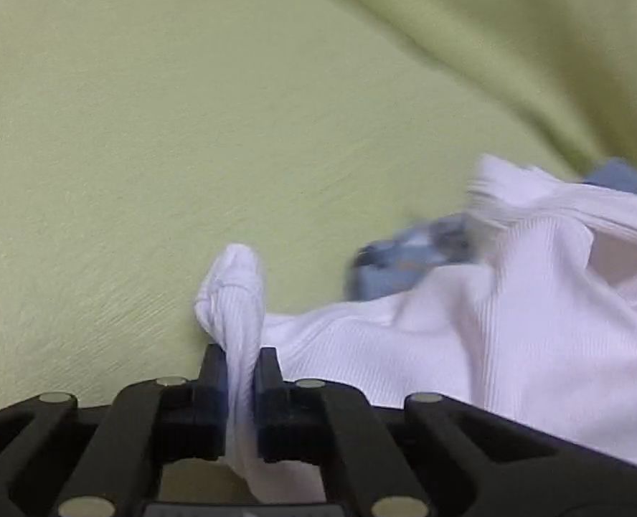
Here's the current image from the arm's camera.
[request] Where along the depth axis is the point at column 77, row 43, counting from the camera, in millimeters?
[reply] Roughly 267 millimeters.
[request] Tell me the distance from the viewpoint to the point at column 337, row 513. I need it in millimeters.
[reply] About 65 millimeters.
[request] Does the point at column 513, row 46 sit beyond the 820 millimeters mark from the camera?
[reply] no
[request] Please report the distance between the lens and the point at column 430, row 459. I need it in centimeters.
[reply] 8.4 centimeters or so.
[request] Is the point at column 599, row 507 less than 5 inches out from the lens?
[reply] yes
